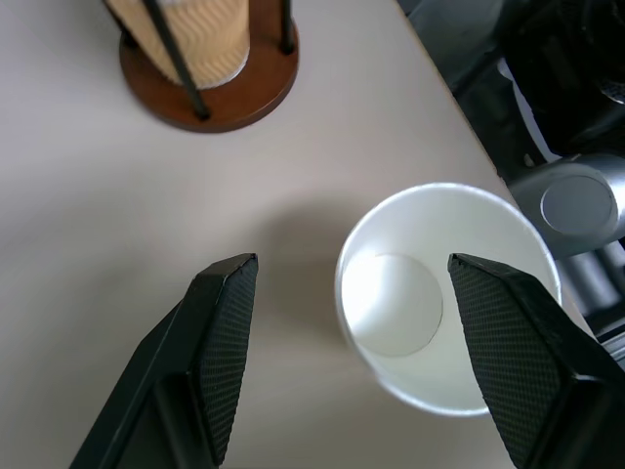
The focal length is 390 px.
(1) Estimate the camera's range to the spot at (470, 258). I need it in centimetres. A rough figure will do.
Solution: 10 centimetres
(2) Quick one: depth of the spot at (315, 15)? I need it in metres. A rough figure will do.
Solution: 0.24 metres
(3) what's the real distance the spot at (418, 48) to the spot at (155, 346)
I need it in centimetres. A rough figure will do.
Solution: 24 centimetres
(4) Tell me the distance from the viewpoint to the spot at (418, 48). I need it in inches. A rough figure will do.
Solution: 9 inches
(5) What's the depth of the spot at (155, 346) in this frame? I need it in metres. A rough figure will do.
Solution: 0.07 metres
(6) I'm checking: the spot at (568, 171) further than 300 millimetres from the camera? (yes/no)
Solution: Yes
